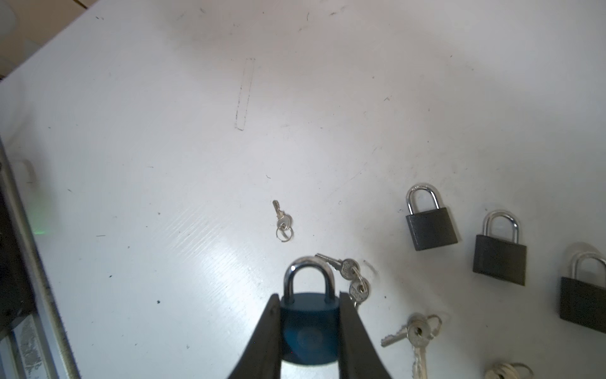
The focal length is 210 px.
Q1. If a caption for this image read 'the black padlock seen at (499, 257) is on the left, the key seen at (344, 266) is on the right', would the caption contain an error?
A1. yes

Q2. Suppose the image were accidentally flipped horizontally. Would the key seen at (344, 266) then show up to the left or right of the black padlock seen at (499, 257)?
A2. right

